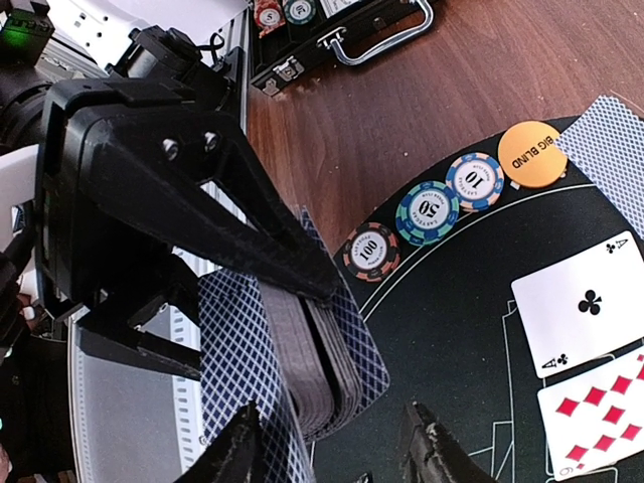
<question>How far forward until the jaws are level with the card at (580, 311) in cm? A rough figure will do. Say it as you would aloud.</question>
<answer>Six centimetres</answer>
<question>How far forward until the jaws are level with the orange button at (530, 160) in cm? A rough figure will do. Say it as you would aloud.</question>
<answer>Thirteen centimetres</answer>
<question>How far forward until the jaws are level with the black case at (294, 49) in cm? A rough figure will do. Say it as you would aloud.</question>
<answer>Twenty-nine centimetres</answer>
